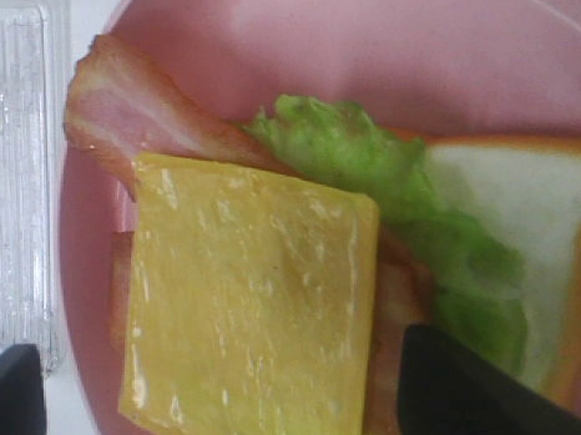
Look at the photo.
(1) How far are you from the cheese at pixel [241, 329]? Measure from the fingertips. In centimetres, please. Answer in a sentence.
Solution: From the fingertips, the distance to the cheese at pixel [241, 329] comes to 4.4 cm.
